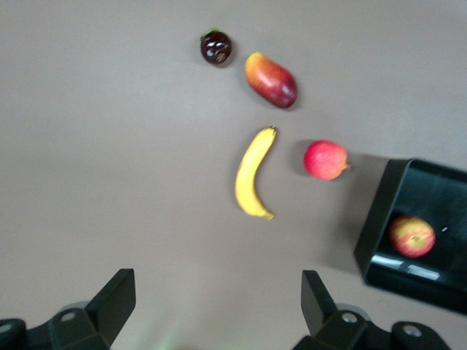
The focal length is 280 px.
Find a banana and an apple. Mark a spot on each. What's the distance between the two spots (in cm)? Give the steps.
Banana: pixel (249, 200), depth ≈ 57.8 cm
Apple: pixel (412, 236), depth ≈ 51.0 cm
Offset across the image ≈ 30.1 cm
Depth offset = 57.8 − 51.0 = 6.8 cm
Straight-line distance = √(offset across the image² + depth offset²) = √(30.1² + 6.8²) = 30.9 cm
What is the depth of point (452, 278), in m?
0.579
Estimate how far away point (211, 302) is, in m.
0.666
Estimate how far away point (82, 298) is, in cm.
71.3
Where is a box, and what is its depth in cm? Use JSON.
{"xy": [425, 189], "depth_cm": 55.9}
